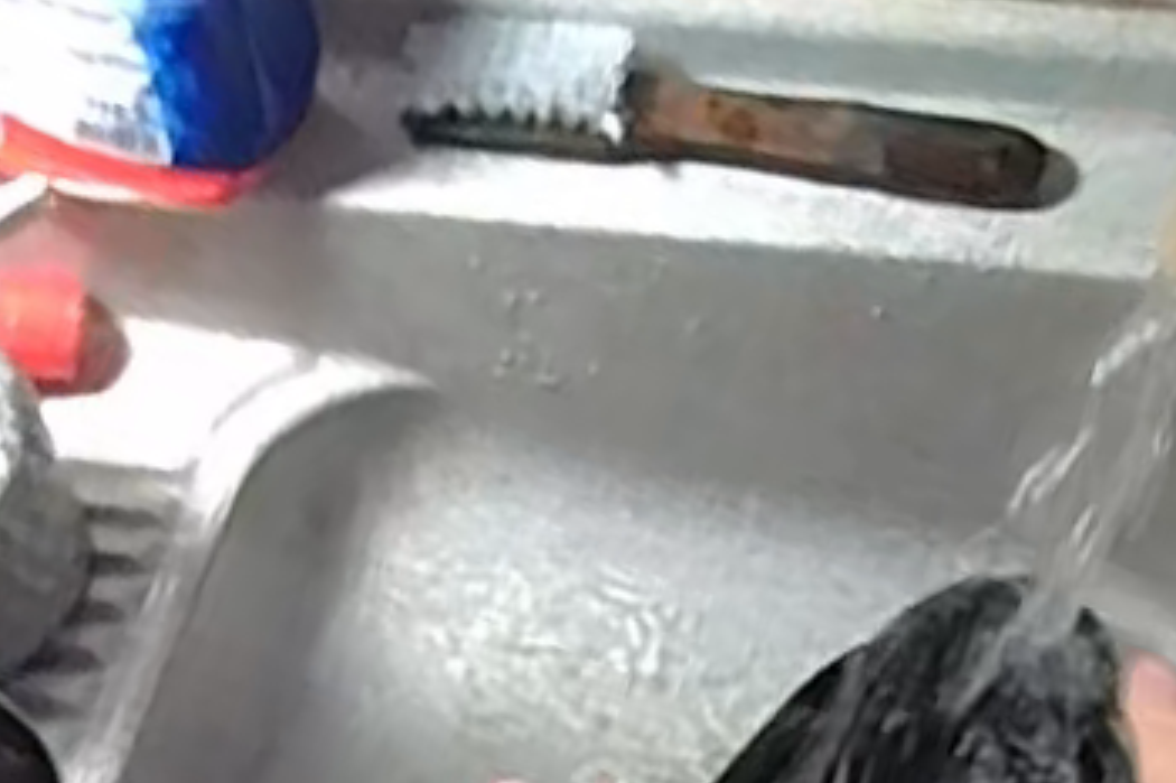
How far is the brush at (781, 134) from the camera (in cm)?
60.1
